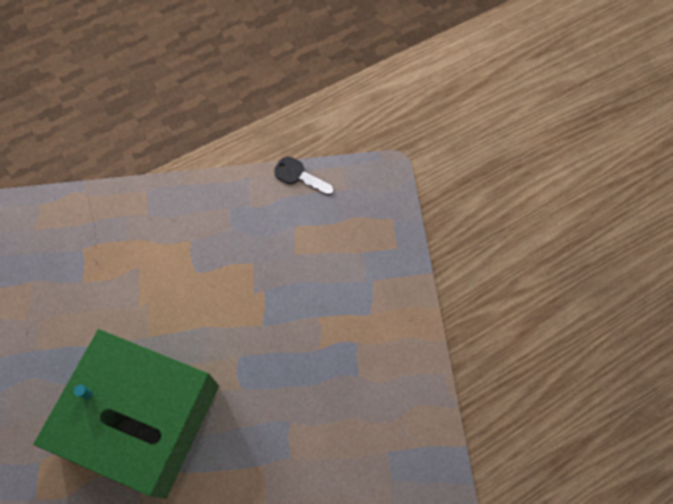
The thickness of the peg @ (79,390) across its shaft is 0.006 m.
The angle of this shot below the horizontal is 67°.
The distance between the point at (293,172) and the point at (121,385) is 0.188 m.
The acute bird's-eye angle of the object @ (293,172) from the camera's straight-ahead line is 61°.
